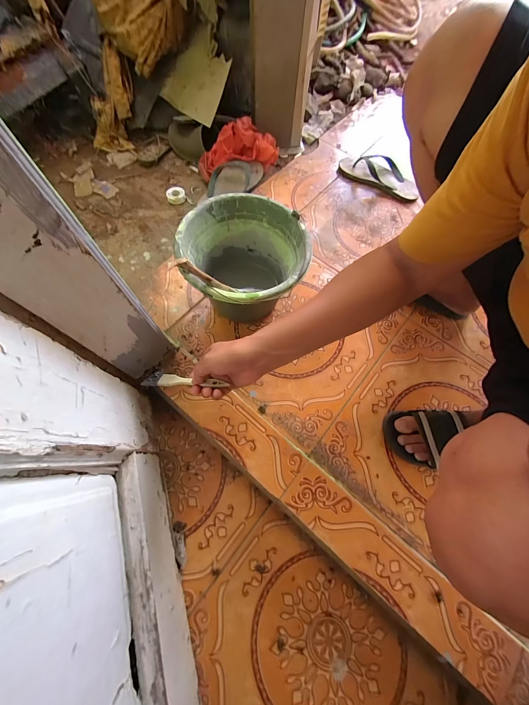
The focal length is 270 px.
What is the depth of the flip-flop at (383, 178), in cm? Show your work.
Edges: (339, 161), (418, 193)
Real size ≈ 25.1 cm
Size in the image = √((418 − 339)² + (193 − 161)²) = 85 px
Distance from the camera = focal length × real size / size in the image = 270 × 25.1 / 85 = 79.7 cm
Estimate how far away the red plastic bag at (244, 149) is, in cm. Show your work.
Edges: (198, 167), (277, 145)
Real size ≈ 23.6 cm
Size in the image = √((277 − 198)² + (167 − 145)²) = 82 px
Distance from the camera = focal length × real size / size in the image = 270 × 23.6 / 82 = 77.7 cm
